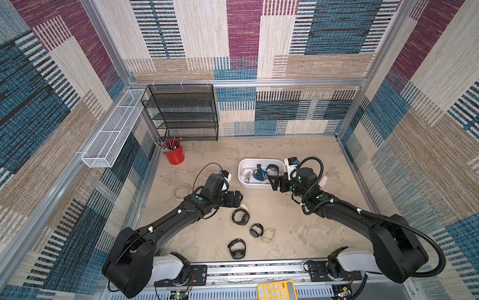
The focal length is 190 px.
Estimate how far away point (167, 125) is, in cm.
115.3
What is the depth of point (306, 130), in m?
1.249
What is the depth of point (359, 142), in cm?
107.2
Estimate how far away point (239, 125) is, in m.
1.199
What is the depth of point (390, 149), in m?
0.844
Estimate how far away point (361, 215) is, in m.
0.514
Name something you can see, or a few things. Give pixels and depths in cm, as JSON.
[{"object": "black slim band watch", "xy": [256, 230], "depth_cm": 86.4}, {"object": "translucent blue watch", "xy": [261, 174], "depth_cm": 103.7}, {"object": "large black sport watch", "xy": [245, 219], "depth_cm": 85.6}, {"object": "black wire shelf rack", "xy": [196, 116], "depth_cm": 115.1}, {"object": "red pen cup", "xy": [175, 153], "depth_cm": 106.1}]
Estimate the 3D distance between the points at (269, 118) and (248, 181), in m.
0.426
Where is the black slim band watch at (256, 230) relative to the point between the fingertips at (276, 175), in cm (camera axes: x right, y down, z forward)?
-9.4, 24.8, -1.7
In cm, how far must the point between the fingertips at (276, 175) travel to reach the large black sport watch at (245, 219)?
24.4
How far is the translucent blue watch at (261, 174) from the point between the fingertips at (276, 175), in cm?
16.7
